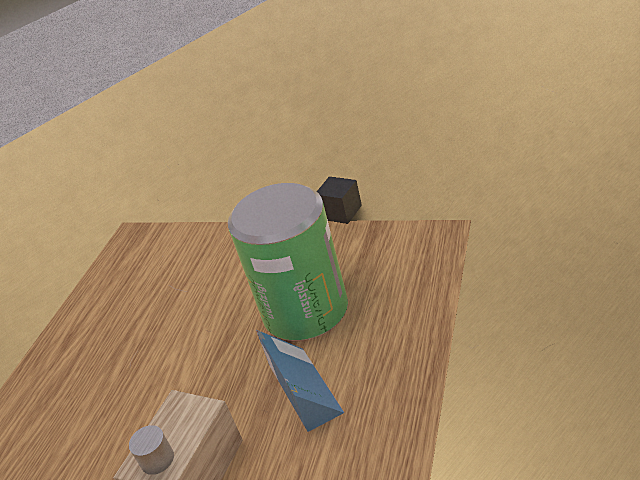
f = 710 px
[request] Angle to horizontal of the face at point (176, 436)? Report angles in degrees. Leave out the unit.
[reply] 0
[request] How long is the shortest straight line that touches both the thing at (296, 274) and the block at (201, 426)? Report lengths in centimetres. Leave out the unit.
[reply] 9
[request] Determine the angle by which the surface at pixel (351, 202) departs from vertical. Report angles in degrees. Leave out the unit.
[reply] 0
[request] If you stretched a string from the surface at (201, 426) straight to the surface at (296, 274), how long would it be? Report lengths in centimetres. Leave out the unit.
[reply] 13
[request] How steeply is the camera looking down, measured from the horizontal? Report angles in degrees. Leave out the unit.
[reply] 37
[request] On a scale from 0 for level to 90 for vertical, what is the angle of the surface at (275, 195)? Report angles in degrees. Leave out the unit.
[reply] 0
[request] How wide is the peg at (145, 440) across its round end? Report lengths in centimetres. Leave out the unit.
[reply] 2
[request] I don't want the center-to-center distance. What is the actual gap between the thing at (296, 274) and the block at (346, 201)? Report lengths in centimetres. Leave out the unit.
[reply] 8
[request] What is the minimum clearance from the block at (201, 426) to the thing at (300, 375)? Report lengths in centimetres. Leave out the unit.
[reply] 4
